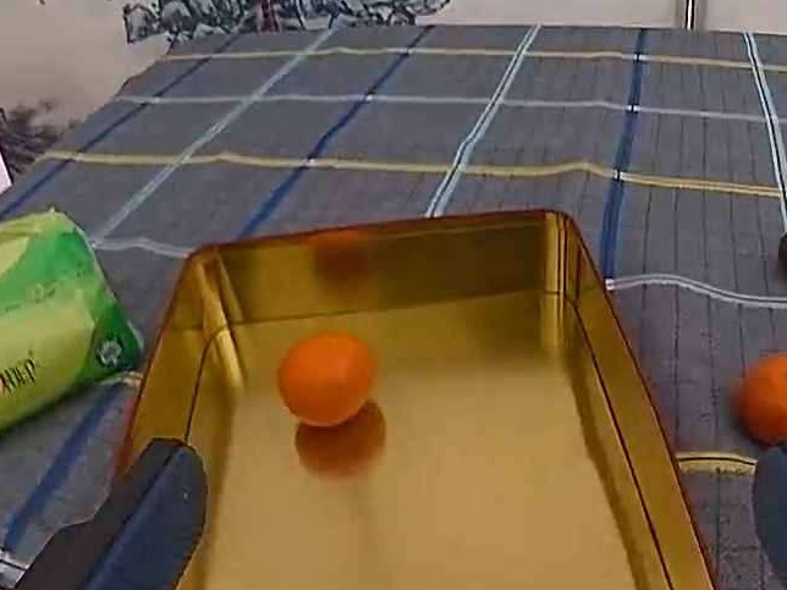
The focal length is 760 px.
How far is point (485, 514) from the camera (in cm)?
26.1
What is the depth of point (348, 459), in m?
0.284
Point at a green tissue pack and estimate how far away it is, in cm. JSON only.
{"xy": [6, 316], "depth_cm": 28.6}
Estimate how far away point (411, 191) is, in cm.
45.8
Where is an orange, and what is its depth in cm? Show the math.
Location: (325, 378)
Edge pixels: (291, 412), (363, 340)
Apparent size = √((363 − 291)² + (412 − 340)²) = 102 px
Physical size ≈ 4.1 cm
Depth = focal length × physical size / apparent size = 760 × 4.1 / 102 = 30.5 cm
